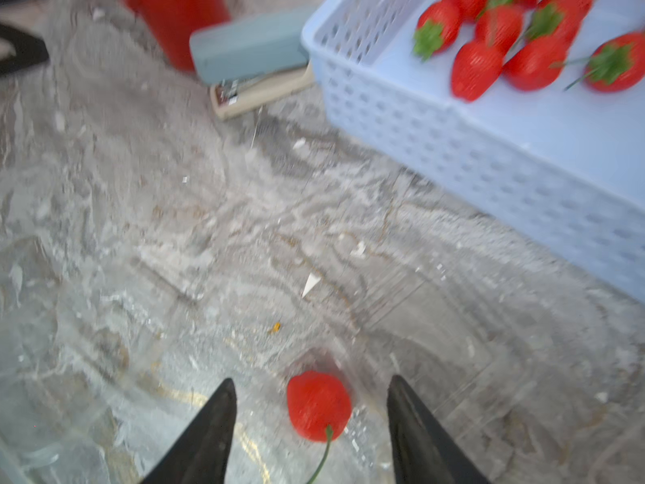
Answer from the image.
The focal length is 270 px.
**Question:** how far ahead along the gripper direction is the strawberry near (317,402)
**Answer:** Roughly 48 mm

